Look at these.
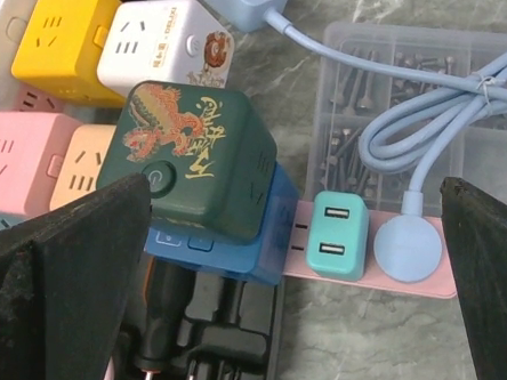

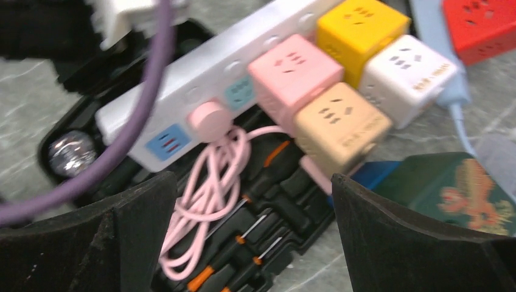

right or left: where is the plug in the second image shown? Right
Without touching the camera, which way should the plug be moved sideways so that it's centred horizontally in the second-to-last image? Right
